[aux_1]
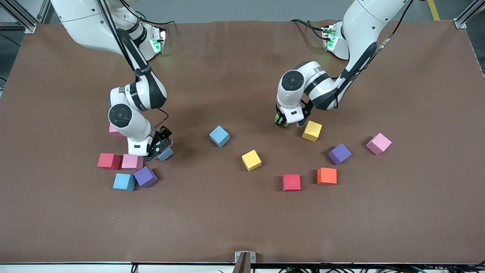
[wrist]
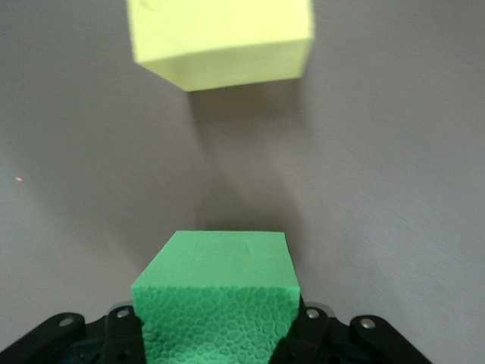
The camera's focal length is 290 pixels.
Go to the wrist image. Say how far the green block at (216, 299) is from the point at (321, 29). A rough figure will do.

Around 5 inches

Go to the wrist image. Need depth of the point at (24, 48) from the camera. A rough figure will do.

Around 7 inches

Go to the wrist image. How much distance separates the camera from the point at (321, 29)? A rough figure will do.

Around 6 inches

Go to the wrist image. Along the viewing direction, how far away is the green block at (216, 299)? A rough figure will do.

Around 4 inches

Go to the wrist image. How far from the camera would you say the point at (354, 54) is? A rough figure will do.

Around 6 inches

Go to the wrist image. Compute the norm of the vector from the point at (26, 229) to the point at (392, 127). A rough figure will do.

Around 9 inches

